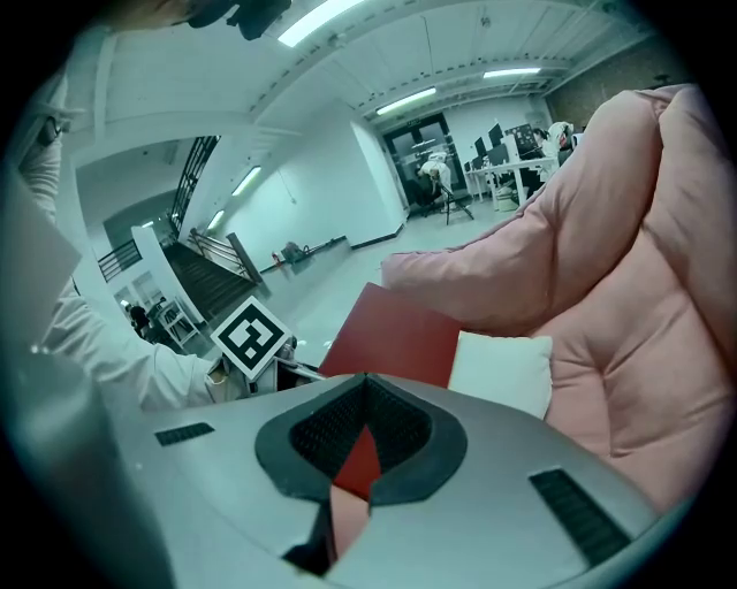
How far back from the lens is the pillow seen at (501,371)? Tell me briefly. I'd estimate 19.0 centimeters.
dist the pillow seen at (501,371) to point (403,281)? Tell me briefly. Best guess: 26.3 centimeters.
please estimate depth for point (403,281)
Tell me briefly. It's roughly 39.5 centimeters from the lens.
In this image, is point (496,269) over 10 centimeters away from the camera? yes
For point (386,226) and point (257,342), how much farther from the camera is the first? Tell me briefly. 291.0 centimeters behind.
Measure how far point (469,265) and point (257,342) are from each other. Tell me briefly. Somewhere around 34.6 centimeters.
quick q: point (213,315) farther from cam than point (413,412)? yes
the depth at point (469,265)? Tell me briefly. I'd estimate 29.6 centimeters.
